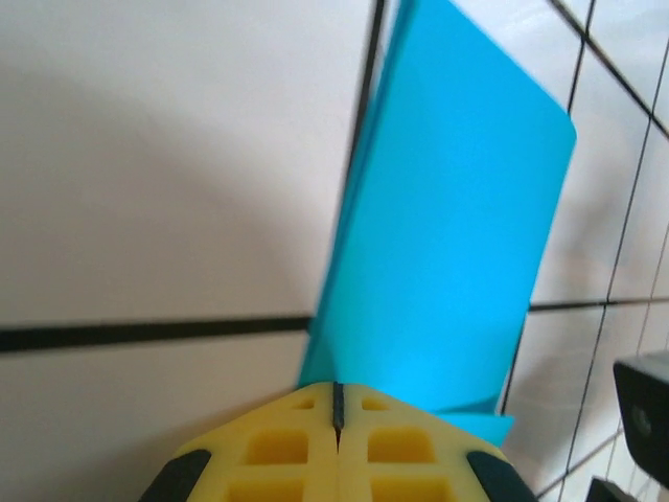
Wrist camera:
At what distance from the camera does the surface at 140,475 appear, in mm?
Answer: Close to 69mm.
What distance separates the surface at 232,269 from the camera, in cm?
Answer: Roughly 7.3cm from the viewpoint.
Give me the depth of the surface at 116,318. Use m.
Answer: Close to 0.062m.
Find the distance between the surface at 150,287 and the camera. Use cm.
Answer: Roughly 6.5cm.
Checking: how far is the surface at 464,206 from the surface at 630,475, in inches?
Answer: Close to 15.4in.
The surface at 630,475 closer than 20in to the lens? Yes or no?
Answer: Yes
